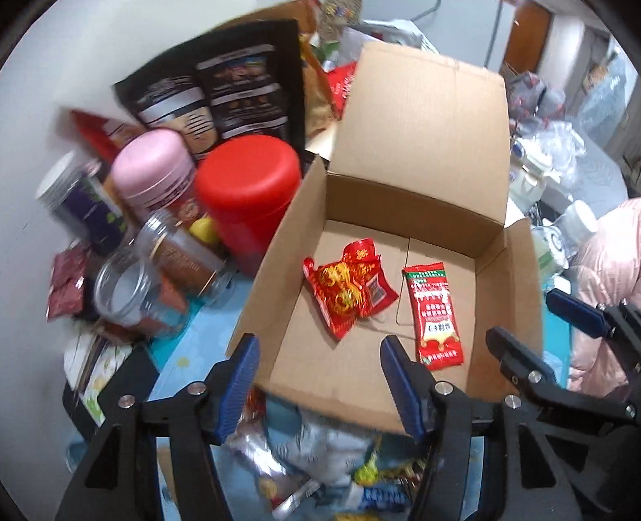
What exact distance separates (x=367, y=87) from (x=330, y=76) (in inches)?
6.65

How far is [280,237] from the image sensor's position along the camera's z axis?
20.6cm

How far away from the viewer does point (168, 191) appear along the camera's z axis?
25.5 centimetres

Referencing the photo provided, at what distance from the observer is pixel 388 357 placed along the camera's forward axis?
4.06 inches

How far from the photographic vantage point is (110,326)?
228mm

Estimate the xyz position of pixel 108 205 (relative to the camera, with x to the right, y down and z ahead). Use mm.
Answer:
(-221, -61, 190)

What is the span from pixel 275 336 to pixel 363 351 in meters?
0.101

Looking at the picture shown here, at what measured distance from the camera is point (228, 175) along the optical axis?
0.199 meters

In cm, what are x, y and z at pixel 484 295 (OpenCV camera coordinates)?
(21.1, 4.3, 27.2)

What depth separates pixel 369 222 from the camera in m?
0.337

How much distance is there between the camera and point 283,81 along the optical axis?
0.772ft

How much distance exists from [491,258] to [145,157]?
17.39 inches

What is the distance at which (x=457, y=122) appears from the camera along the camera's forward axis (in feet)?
0.836

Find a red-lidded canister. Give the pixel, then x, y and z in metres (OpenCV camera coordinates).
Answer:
[246,191], at (-0.059, -0.056, 0.194)

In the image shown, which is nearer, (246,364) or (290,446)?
(246,364)

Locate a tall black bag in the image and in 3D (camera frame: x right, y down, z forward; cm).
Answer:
(219, 89), at (-11.6, -20.2, 22.8)

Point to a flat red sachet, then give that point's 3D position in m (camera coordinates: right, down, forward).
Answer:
[435, 313], at (0.137, 0.063, 0.275)

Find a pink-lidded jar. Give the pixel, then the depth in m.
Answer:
(155, 171), 0.229 m

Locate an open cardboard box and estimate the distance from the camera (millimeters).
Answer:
(420, 191), 267 millimeters

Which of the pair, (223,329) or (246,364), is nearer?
(246,364)

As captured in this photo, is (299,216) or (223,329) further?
(223,329)

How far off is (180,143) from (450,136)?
0.333 meters
